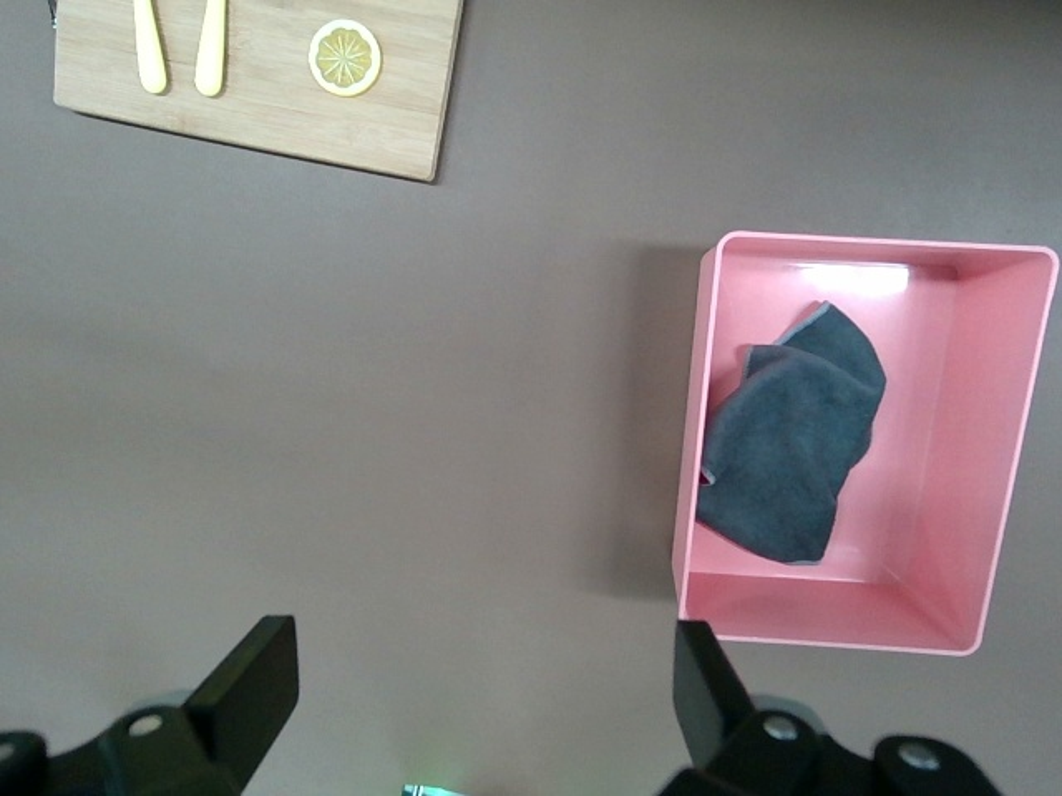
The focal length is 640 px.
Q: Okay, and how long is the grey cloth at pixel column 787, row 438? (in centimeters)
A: Somewhere around 22.7 cm.
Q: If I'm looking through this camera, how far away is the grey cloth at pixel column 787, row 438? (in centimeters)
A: Depth: 55.7 cm.
